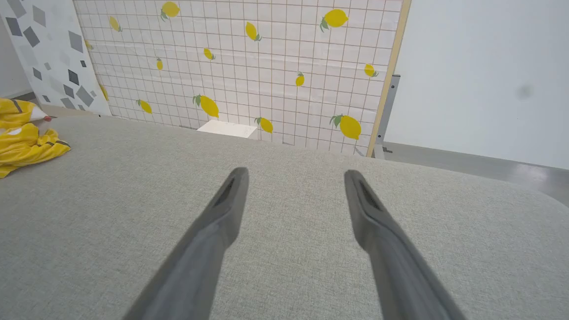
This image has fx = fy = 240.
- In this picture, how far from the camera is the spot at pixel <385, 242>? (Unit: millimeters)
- 73 mm
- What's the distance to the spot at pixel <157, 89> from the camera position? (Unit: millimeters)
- 1038 mm
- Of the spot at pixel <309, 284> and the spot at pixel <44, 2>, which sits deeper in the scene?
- The spot at pixel <44, 2>
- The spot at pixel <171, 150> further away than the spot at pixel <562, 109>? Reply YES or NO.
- NO
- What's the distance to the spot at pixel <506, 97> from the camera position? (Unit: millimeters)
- 849 mm
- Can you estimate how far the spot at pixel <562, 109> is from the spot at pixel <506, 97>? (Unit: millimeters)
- 204 mm
